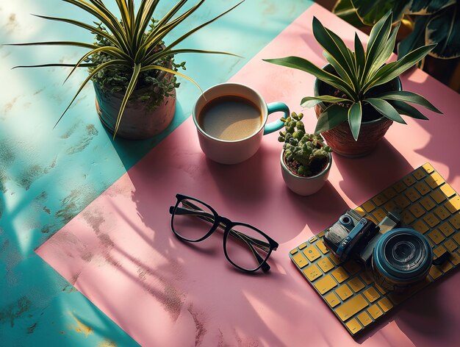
> will need to grip the white ceramic mug, how wide is it
About 0.113 meters.
> The camera lens less wide than 0.03 meters?
No.
> the terracotta plant pot located at (367, 127), width
About 0.115 meters.
> Quick check: the large white planter wider than 0.14 meters?
No.
> In the real world, how long is the black compact camera?
About 0.129 meters.
> What's the z-distance of the white ceramic mug from the camera?
About 1.020 meters.
